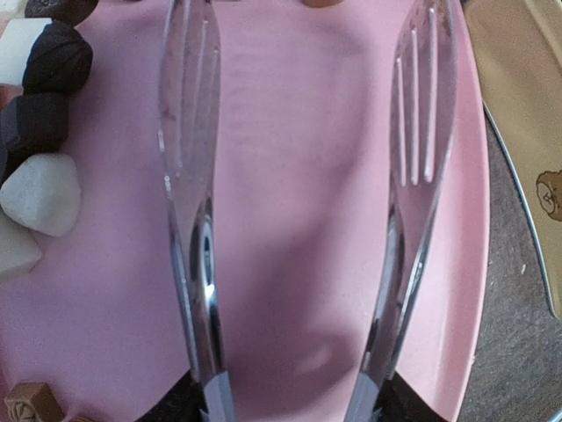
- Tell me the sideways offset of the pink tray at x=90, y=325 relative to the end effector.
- left by 0.076 m
